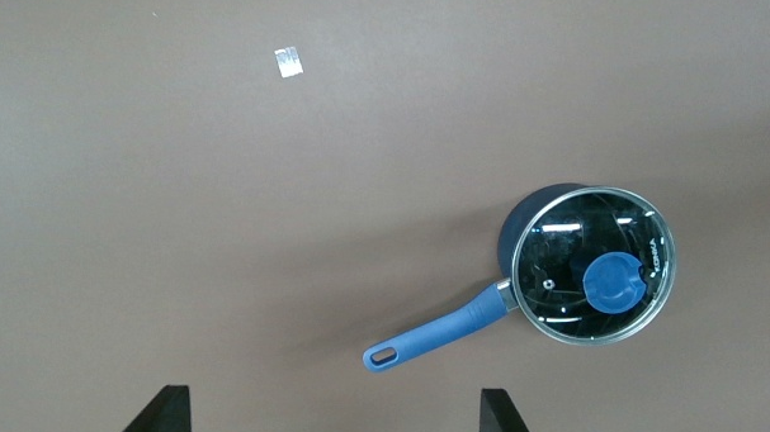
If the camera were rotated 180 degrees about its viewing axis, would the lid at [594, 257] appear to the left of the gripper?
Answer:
yes
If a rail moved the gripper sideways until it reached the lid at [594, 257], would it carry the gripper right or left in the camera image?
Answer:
right
